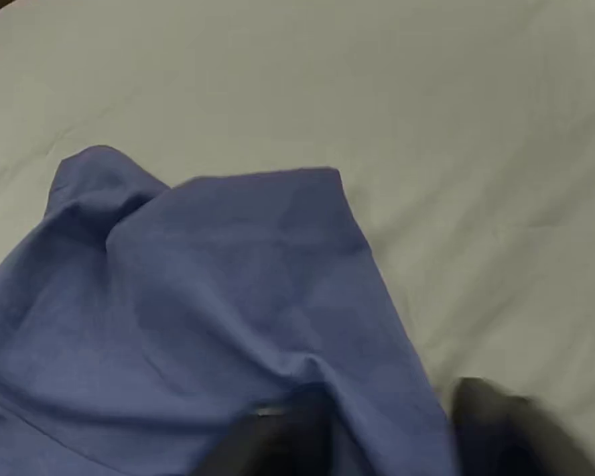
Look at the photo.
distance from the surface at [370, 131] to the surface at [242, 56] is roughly 10.3 cm
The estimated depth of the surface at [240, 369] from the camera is 17.0 cm.
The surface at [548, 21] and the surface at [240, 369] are 26.4 cm apart.
